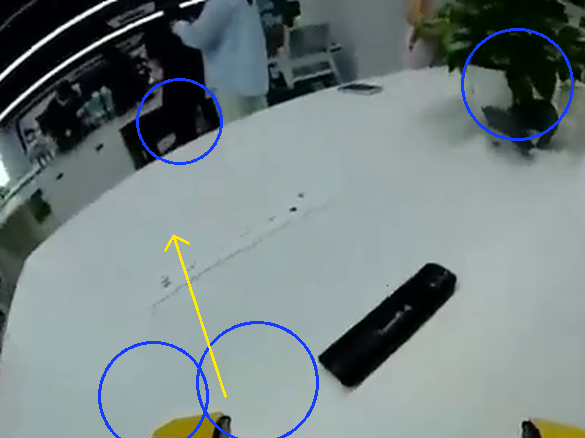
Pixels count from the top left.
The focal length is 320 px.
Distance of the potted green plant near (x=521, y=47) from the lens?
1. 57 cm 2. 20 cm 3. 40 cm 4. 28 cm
3. 40 cm
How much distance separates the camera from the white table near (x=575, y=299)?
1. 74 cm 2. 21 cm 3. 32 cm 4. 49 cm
2. 21 cm
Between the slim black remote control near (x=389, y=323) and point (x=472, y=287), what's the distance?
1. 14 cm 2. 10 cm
2. 10 cm
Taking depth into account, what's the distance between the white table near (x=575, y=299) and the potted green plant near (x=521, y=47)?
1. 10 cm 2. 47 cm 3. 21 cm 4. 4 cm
2. 47 cm
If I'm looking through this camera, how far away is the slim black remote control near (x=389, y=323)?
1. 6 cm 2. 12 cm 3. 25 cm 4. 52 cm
3. 25 cm
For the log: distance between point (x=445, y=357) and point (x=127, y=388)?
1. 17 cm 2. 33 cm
2. 33 cm
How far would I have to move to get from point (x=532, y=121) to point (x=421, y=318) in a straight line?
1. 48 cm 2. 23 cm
1. 48 cm
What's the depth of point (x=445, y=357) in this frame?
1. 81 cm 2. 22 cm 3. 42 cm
2. 22 cm
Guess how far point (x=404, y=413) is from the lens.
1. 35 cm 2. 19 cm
2. 19 cm
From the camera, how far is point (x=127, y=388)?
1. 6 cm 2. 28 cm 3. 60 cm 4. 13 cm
2. 28 cm
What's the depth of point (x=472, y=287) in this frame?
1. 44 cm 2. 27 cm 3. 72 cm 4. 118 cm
2. 27 cm
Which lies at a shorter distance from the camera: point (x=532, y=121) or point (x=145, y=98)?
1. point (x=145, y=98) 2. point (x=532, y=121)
2. point (x=532, y=121)
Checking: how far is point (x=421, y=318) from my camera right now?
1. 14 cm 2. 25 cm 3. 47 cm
2. 25 cm
